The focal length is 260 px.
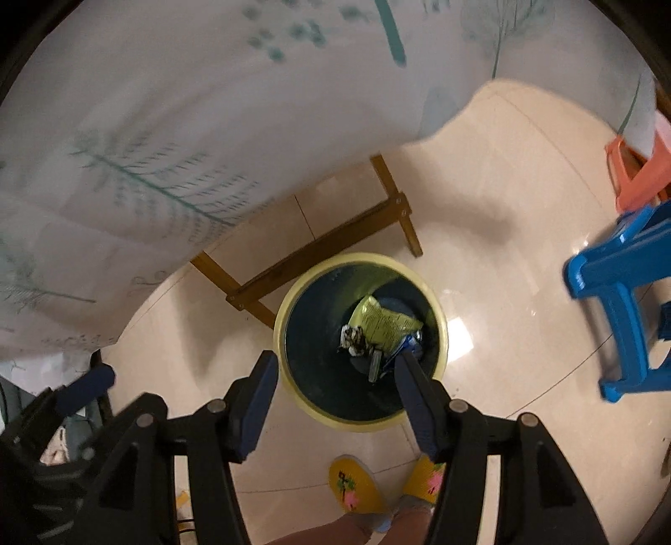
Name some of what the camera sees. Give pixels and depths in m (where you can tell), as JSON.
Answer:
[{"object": "orange stool", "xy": [638, 176]}, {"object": "blue carton", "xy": [409, 344]}, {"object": "blue stool", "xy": [621, 285]}, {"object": "yellow-green wrapper", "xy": [384, 321], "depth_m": 0.495}, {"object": "dark wrapper", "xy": [375, 363], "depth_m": 0.484}]

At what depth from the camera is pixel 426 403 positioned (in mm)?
79

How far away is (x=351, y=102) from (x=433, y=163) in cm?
60.2

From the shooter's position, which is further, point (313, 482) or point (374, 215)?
point (313, 482)

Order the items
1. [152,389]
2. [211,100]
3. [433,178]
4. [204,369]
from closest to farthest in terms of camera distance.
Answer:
[211,100] → [433,178] → [204,369] → [152,389]

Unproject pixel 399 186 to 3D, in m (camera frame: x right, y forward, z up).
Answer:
(0.159, 0.599, 0.258)

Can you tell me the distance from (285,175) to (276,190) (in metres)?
0.012

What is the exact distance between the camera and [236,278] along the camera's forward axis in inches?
28.29

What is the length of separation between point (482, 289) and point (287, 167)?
0.521 metres

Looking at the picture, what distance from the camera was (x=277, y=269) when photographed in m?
0.475

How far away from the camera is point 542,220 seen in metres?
0.466

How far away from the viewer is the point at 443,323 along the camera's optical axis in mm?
292

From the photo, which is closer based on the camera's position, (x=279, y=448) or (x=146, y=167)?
(x=146, y=167)

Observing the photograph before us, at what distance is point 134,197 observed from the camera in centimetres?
8.7

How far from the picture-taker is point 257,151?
100 mm

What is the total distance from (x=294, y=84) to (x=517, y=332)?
59.5 centimetres

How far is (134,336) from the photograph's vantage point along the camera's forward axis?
88.1cm

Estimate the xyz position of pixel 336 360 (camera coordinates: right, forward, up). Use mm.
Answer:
(1, 492, -141)
